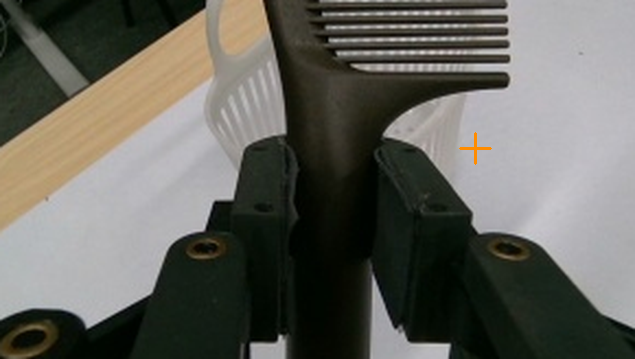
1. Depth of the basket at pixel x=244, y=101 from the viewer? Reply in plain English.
Seen from the camera, the basket at pixel x=244, y=101 lies at a depth of 23.6 centimeters.
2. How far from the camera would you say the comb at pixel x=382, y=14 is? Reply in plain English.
The z-distance from the camera to the comb at pixel x=382, y=14 is 10.3 centimeters.
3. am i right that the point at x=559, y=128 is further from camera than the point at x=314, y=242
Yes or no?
Yes.
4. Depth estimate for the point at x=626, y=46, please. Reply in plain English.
The picture puts the point at x=626, y=46 at a depth of 32.0 centimeters.
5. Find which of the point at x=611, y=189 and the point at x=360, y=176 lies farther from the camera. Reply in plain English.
As for the point at x=611, y=189 and the point at x=360, y=176, the farther away is the point at x=611, y=189.
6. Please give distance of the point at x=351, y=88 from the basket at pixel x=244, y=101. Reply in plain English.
The basket at pixel x=244, y=101 lies at a distance from the point at x=351, y=88 of about 14.7 centimeters.
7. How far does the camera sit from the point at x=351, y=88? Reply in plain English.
The point at x=351, y=88 lies at roughly 9.8 centimeters from the camera.
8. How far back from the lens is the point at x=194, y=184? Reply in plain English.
The z-distance from the camera to the point at x=194, y=184 is 29.4 centimeters.
